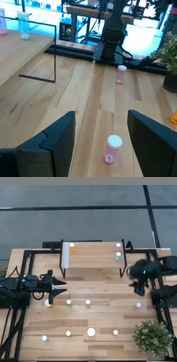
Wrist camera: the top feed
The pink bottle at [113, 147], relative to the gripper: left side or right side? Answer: Right.
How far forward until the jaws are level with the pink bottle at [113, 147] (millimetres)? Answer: 133 mm.
